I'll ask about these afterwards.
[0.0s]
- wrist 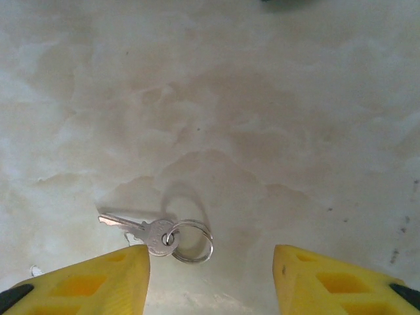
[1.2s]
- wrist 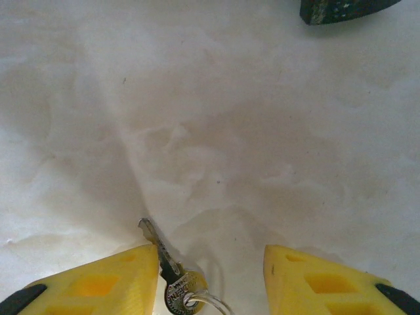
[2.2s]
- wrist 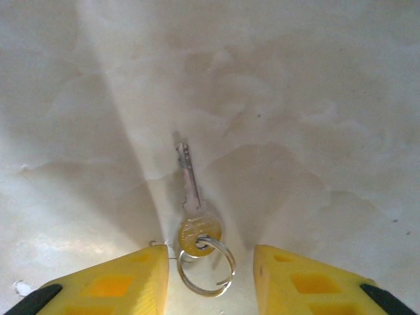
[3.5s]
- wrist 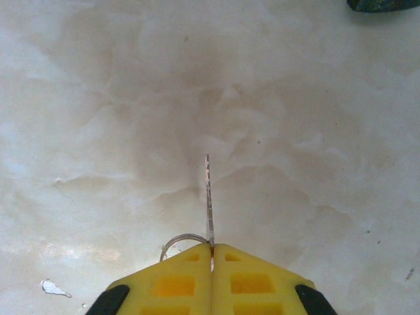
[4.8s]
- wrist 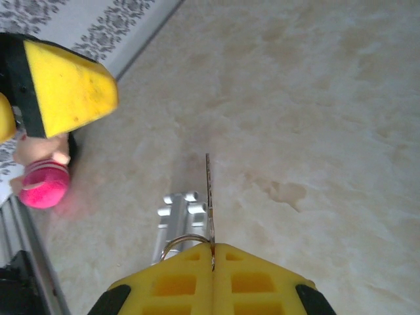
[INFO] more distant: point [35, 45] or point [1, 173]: Point [1, 173]
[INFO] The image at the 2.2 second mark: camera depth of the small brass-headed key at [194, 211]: 92 mm
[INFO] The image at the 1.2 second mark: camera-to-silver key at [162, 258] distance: 95 mm
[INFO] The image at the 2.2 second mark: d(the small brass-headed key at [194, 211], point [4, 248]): 68 mm
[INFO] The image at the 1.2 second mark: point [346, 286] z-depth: 67 mm
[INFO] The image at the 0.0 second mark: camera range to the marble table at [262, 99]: 114 mm
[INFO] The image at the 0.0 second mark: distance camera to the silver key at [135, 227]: 120 mm
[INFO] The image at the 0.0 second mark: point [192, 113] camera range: 117 mm
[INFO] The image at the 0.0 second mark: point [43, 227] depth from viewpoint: 124 mm
